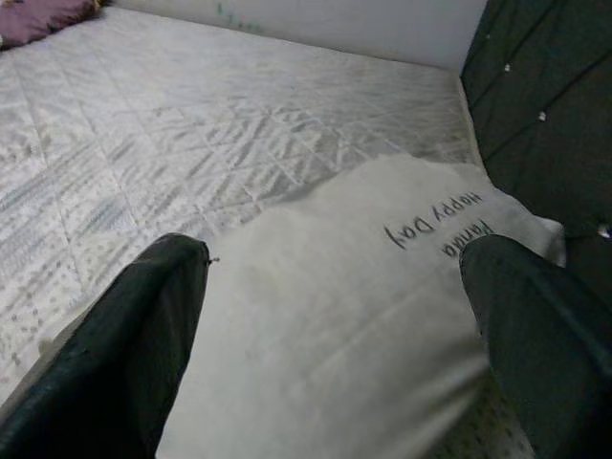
Operator: Which one's nearer, the spot at pixel [445, 155] or the spot at pixel [338, 69]?
Robot: The spot at pixel [445, 155] is closer.
Operator: Can you tell how far the spot at pixel [268, 360] is from the camera (millimetres)? Roughly is fine.
Robot: It's 291 mm away.
Operator: Which one is less deep in the scene, the spot at pixel [21, 359] or the spot at pixel [61, 21]?
Robot: The spot at pixel [21, 359] sits closer.
Operator: In this picture, how far from the camera is the spot at pixel [449, 175] (millimetres)? Roughly is fine.
Robot: Approximately 499 mm.
Operator: Can you estimate how far the spot at pixel [61, 21] is from the spot at pixel [445, 155] (millimetres)? Roughly is fine.
Robot: Around 1129 mm, point to point.
Operator: From the spot at pixel [338, 69], how far is the spot at pixel [176, 171] (millimetres)? Roughly is fine.
Robot: Roughly 641 mm in a straight line.
Operator: Checking: how far is the spot at pixel [176, 171] from my camera right now (millimetres)? Roughly is fine.
Robot: Its depth is about 697 mm.
